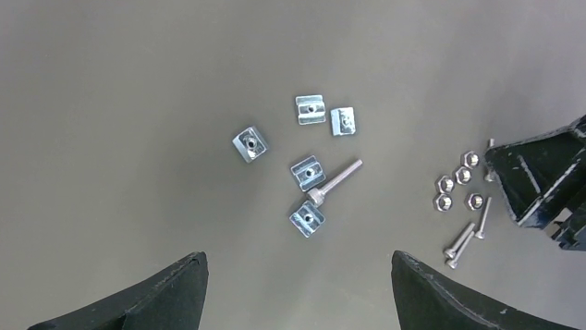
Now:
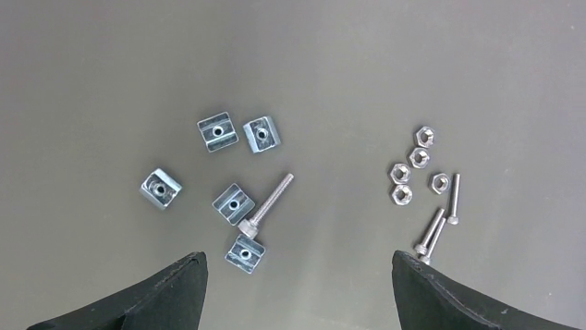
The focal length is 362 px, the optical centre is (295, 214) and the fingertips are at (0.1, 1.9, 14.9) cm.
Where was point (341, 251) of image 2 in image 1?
[383, 239]
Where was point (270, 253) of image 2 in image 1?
[328, 223]
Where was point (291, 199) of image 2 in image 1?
[355, 181]
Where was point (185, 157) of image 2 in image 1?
[277, 123]
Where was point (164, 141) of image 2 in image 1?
[264, 104]
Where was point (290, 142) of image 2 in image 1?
[364, 134]
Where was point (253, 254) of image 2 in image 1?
[315, 220]
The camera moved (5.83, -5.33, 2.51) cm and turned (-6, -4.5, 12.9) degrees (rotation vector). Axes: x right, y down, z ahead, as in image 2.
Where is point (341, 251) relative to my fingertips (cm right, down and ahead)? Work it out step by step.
In image 1: (383, 239)
Lens distortion: small
Without the rotation = (383, 239) rotated by (6, 4.5, -12.9) degrees = (413, 177)
Shift in y = 177 - 251 = -74 px
Pixels from centre = 177 - 214 = -37 px
Depth = (focal length * move down - pixels from centre * move ahead) / shift = (362 * (-5.33) - (-37) * 2.51) / (-74) = (-1929.46 - (-92.87)) / (-74) = -1836.59 / (-74) = 24.8 cm
Right of the camera = (x - centre x) * depth / focal length = (341 - 295) * 24.8 / 362 = 3.2 cm
Down from the camera = (y - centre y) * depth / focal length = (251 - 214) * 24.8 / 362 = 2.5 cm
Offset = (right, down, depth) - fingertips = (3.2, 2.5, 24.8) - (0.1, 1.9, 14.9) = (3.1, 0.6, 9.9) cm
Between the fingers? no
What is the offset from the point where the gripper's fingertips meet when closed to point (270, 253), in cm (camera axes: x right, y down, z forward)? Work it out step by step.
In image 1: (328, 223)
Lens distortion: small
Without the rotation = (328, 223) rotated by (6, 4.5, -12.9) degrees = (354, 174)
Shift in x = 354 - 270 = 84 px
Pixels from centre = 354 - 295 = 59 px
Depth = (focal length * move right - pixels from centre * move ahead) / shift = (362 * 5.83 - 59 * 2.51) / 84 = (2110.46 - 148.09) / 84 = 1962.37 / 84 = 23.4 cm
Right of the camera = (x - centre x) * depth / focal length = (270 - 295) * 23.4 / 362 = -1.6 cm
Down from the camera = (y - centre y) * depth / focal length = (253 - 214) * 23.4 / 362 = 2.5 cm
Offset = (right, down, depth) - fingertips = (-1.6, 2.5, 23.4) - (0.1, 1.9, 14.9) = (-1.7, 0.6, 8.5) cm
Between the fingers? no
